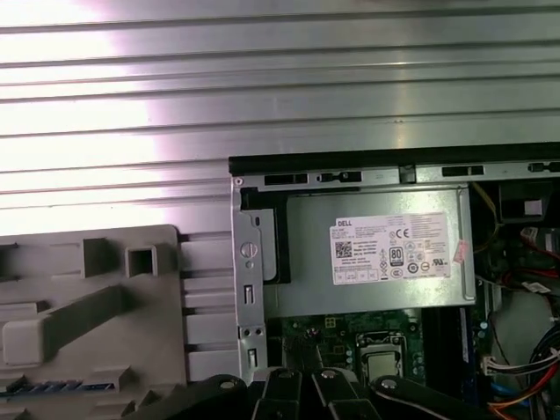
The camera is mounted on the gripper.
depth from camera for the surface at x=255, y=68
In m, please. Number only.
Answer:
0.386
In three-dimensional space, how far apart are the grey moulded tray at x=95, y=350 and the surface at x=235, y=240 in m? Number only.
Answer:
0.262
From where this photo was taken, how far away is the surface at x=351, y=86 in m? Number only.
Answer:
0.389
